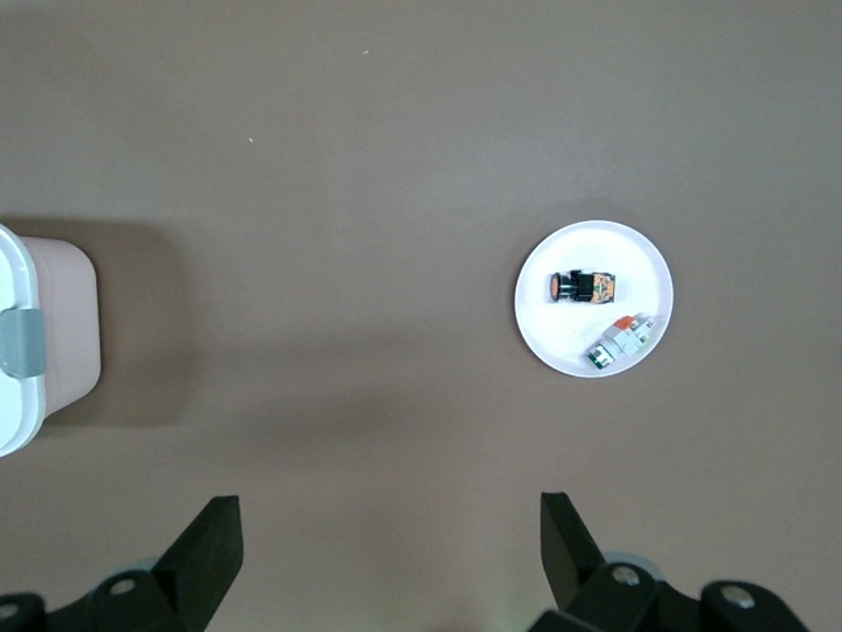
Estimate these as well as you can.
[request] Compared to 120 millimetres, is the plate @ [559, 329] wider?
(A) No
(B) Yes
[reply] B
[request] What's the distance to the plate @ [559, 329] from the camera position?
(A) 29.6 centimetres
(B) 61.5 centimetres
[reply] B
